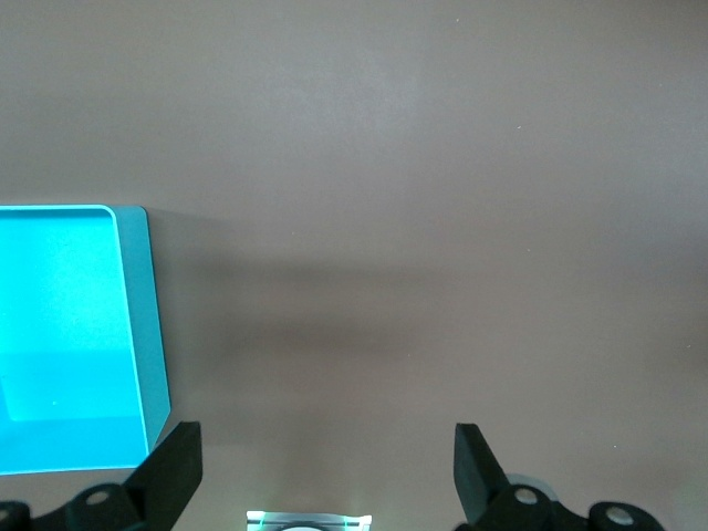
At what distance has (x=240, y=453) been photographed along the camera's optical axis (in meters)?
0.65

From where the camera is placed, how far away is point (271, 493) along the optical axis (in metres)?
0.67

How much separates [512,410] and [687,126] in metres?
0.47

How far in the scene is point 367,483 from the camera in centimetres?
67.5

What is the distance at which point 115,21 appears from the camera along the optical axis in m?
0.50

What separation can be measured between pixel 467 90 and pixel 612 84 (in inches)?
7.58

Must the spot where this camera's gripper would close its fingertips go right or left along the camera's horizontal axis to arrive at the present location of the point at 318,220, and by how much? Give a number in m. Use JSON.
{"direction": "left", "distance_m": 0.042}

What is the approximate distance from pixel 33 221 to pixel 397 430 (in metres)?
0.58

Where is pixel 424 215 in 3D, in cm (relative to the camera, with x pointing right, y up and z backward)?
(9.0, 7.4, -57.8)

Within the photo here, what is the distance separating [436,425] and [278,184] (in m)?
0.43

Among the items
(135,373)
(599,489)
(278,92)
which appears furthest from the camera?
(599,489)

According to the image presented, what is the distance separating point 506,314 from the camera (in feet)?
2.03

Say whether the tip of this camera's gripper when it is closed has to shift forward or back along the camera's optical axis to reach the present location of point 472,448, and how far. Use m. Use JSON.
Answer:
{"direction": "back", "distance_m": 0.035}

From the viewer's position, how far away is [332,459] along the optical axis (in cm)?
65.9

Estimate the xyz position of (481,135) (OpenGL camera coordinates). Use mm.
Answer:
(162, 176, -558)

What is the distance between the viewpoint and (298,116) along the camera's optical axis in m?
0.54

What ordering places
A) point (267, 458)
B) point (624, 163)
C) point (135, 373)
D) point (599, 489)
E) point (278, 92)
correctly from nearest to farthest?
point (135, 373), point (278, 92), point (624, 163), point (267, 458), point (599, 489)

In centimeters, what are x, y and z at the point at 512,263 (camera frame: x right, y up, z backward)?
(21.8, 0.9, -60.2)

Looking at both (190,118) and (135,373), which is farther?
(190,118)

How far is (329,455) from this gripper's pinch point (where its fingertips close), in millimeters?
542

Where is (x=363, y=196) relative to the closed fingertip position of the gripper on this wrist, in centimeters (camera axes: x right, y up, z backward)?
(1.8, 16.0, -40.3)

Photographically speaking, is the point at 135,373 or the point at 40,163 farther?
the point at 40,163

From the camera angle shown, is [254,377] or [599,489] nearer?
[254,377]

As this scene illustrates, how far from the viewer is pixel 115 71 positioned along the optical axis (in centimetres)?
51.3

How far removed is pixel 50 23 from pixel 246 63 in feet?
0.74

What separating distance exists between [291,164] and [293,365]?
11.09 inches

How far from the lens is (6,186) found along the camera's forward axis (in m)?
0.54
